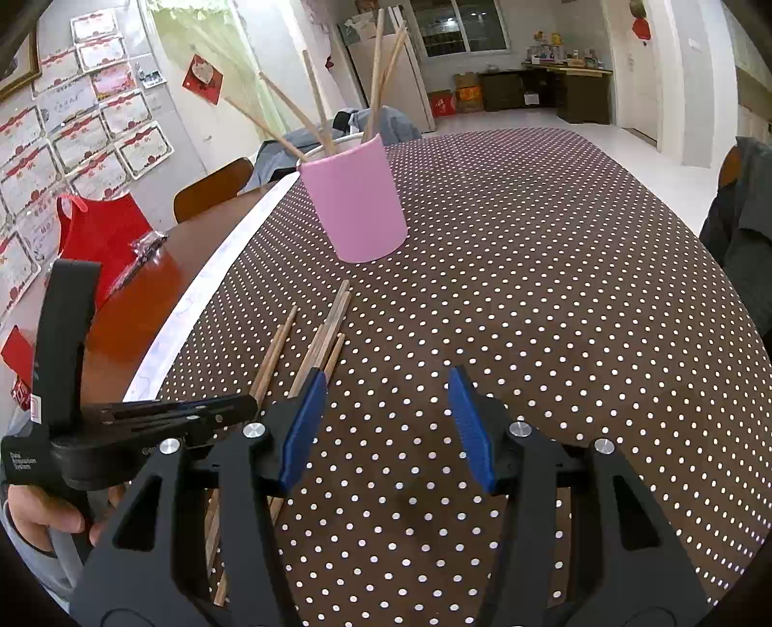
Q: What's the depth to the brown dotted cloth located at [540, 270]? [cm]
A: 21.9
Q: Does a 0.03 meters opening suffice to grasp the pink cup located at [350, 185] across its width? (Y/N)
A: N.
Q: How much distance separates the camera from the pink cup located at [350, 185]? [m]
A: 0.238
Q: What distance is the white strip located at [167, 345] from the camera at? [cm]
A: 29.5
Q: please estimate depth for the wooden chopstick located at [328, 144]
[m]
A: 0.267
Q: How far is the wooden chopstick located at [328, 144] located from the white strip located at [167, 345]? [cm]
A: 30.0
